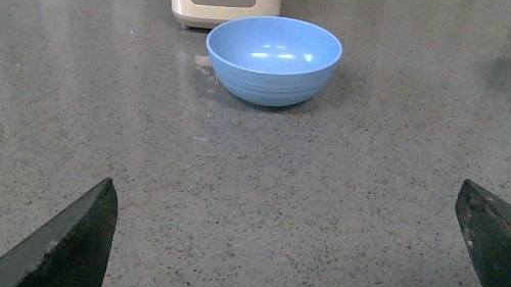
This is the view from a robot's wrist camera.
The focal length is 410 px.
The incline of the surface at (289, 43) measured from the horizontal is 70 deg.
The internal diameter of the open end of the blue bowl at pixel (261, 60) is 129 mm.
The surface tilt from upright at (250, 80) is 14 deg.
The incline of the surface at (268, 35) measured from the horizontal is 72 deg.
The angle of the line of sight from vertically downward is 53 deg.
